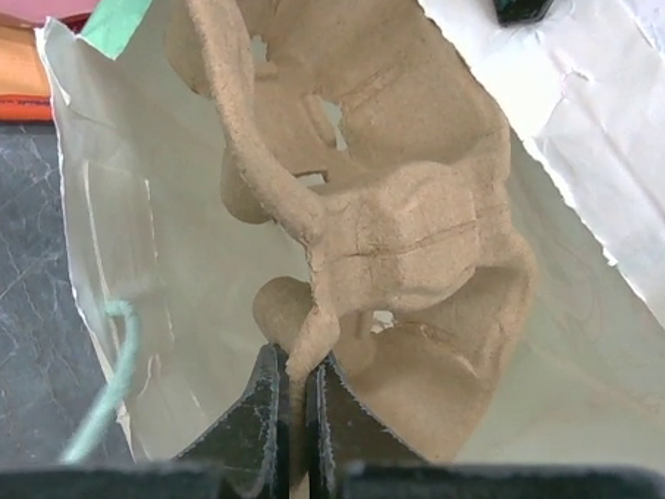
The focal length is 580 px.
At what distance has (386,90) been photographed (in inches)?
7.12

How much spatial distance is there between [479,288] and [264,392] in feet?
0.308

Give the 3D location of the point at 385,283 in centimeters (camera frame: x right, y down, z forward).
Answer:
(1.2, 0.8, 13.3)

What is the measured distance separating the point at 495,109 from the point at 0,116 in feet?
1.081

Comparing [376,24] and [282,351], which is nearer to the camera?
[282,351]

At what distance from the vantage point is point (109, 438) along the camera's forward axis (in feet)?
1.165

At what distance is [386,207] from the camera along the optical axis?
5.05 inches

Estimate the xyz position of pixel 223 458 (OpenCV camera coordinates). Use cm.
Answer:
(-1.5, 3.0, 7.9)

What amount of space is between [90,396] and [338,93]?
27.4 cm

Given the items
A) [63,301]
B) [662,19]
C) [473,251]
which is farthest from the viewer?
[63,301]

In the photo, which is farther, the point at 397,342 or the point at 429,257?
the point at 397,342

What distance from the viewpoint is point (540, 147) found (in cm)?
17.8

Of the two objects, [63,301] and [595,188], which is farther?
[63,301]

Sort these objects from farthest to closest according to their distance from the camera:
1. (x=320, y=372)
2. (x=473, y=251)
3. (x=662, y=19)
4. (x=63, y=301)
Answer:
(x=63, y=301) → (x=662, y=19) → (x=473, y=251) → (x=320, y=372)

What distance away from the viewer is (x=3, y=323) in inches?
13.39

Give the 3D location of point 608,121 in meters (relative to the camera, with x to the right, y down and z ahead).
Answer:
(0.081, -0.038, 0.174)

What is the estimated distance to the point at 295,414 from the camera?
103 millimetres

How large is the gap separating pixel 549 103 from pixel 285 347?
108 mm

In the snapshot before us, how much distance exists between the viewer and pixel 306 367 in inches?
4.84

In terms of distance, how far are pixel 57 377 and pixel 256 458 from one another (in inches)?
12.51

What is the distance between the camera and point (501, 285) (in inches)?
7.03

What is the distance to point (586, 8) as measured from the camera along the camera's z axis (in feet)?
0.558

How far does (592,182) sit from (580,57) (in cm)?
3.6
